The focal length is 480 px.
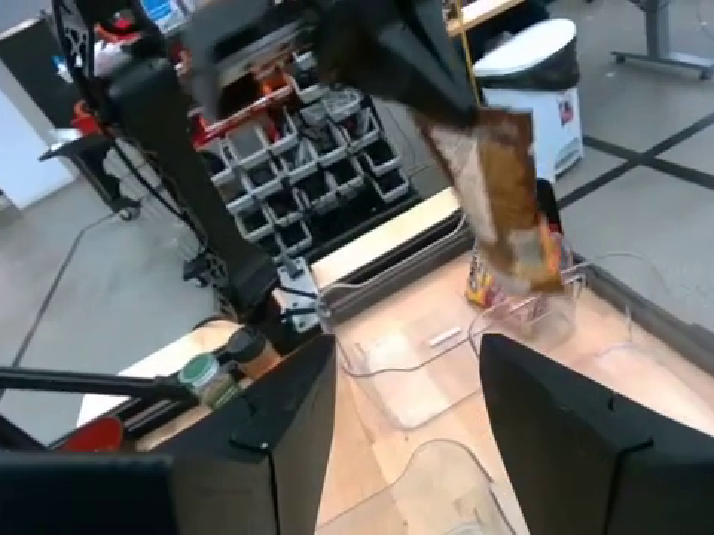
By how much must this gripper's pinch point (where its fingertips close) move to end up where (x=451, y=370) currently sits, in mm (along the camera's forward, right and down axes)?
(430, 95, 98)

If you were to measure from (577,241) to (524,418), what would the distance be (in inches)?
79.28

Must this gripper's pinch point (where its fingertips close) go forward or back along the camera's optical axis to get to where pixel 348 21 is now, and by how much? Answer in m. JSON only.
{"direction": "forward", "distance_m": 0.100}

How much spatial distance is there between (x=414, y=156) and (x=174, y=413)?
2.550m

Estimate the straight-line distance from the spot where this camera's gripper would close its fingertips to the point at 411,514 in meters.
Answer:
0.385

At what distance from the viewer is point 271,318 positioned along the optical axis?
2.130ft

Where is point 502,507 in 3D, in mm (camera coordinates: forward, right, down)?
(404, 124, 205)

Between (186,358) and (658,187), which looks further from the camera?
(658,187)

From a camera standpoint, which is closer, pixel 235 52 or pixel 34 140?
pixel 235 52

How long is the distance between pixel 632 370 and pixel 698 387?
5.3 centimetres

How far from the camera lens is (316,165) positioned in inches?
87.95

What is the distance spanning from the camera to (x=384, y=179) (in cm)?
239.6

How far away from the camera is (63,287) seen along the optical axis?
3606 mm

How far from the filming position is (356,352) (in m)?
0.625

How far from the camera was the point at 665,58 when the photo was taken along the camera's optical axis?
2634 mm

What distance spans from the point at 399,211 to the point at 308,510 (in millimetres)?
2340

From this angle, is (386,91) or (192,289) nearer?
(386,91)

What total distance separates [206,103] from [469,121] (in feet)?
0.396

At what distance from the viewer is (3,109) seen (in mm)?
4323

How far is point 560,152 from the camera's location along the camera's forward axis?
2197mm

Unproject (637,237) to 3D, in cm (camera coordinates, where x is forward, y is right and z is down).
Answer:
(178.2, 105.4, -11.4)

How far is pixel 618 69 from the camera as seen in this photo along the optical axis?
9.612ft

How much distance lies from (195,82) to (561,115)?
220.6 centimetres

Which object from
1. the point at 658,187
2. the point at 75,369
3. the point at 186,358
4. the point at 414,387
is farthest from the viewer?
the point at 75,369

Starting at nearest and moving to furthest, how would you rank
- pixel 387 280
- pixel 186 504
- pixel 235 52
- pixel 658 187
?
1. pixel 186 504
2. pixel 235 52
3. pixel 387 280
4. pixel 658 187

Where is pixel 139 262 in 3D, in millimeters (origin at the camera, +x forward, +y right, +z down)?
(3394, -1543, -36)

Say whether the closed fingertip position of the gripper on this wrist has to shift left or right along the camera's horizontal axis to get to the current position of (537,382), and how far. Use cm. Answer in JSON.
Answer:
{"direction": "right", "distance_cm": 1.8}
